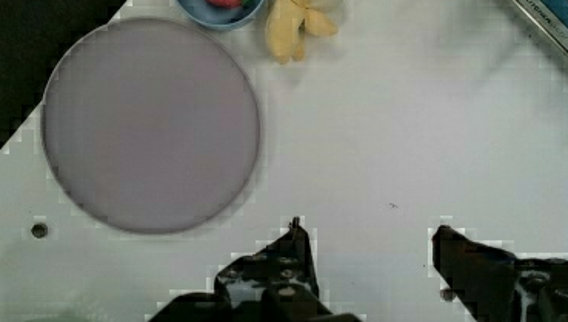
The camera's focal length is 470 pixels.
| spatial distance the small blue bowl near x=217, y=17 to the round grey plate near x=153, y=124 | 13.9 centimetres |
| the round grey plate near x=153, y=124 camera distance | 53.2 centimetres |
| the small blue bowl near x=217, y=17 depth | 52.9 centimetres |
